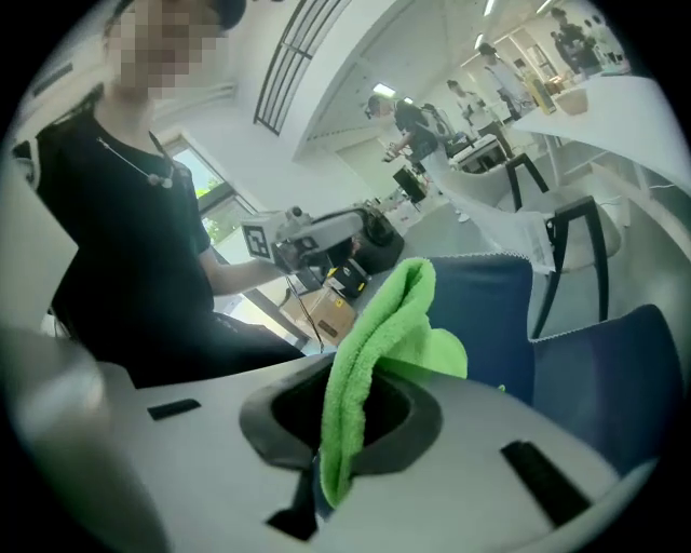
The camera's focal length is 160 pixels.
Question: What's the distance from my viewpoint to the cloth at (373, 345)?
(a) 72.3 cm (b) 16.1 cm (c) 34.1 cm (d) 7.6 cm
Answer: d

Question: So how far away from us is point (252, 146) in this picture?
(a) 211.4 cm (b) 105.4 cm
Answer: a

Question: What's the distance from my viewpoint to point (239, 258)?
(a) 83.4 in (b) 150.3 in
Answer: a

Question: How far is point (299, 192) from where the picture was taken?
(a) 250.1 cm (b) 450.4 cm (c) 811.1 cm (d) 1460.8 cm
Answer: a

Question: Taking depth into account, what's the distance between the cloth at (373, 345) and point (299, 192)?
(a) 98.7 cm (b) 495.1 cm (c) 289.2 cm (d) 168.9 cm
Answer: c

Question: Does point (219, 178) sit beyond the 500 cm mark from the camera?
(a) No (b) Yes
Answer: a

